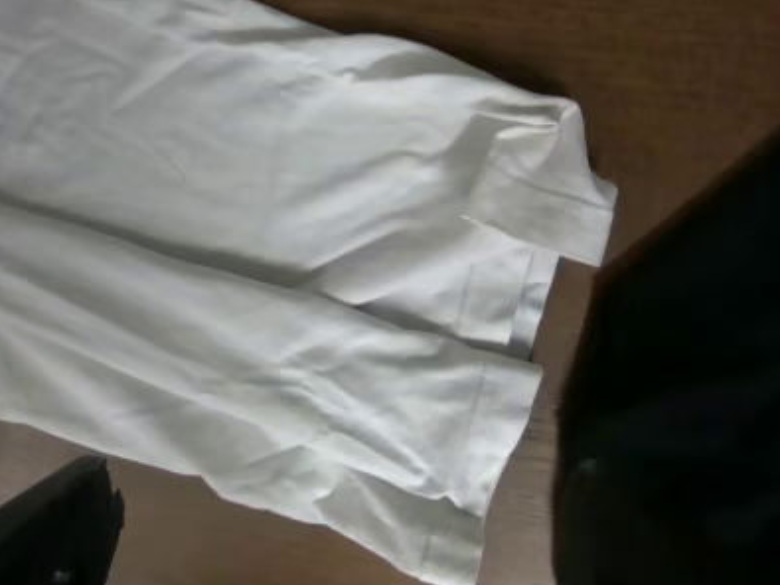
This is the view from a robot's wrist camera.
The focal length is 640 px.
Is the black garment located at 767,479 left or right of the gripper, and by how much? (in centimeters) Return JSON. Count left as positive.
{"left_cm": -18.6}
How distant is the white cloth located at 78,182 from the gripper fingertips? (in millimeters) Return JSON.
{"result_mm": 282}
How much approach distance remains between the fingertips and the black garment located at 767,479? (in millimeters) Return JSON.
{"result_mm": 141}
